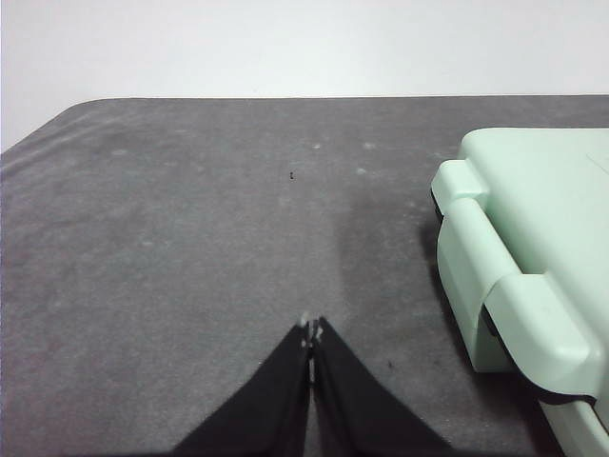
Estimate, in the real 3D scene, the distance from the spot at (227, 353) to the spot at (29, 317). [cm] 14.1cm
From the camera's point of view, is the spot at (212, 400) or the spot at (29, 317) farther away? The spot at (29, 317)
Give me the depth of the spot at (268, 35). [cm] 64.0cm
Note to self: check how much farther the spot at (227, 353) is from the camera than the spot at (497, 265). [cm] 5.0cm
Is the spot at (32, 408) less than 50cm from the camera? Yes
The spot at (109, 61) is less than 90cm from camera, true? Yes
